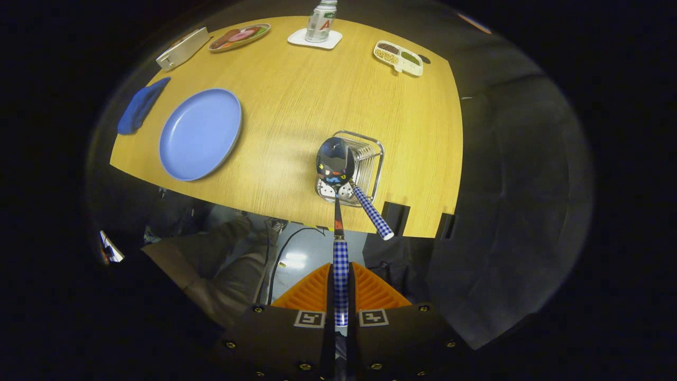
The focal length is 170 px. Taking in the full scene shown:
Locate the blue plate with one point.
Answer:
(200, 133)

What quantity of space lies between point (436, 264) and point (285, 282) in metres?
1.04

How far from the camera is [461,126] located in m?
0.37

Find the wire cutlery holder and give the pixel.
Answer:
(370,159)

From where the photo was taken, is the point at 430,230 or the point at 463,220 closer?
the point at 430,230

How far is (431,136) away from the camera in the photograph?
0.35 meters

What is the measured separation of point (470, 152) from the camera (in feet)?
1.45

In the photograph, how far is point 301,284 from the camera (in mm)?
102

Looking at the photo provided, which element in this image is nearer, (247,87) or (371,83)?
(247,87)

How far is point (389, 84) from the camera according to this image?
12.46 inches

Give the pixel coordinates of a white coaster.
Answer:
(329,43)

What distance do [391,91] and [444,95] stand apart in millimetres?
190

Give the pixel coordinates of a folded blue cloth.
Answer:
(140, 106)

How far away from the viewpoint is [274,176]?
0.30m

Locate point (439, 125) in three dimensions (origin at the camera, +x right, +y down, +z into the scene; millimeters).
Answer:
(246, -210, 356)

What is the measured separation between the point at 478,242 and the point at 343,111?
2.090ft

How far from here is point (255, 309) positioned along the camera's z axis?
61 mm

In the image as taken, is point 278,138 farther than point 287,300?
Yes

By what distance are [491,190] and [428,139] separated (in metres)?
0.36

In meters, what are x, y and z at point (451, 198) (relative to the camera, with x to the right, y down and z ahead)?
(0.288, 0.004, 0.393)

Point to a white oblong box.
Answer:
[182,48]

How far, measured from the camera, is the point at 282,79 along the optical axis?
0.869 ft

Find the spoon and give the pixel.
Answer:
(335, 161)
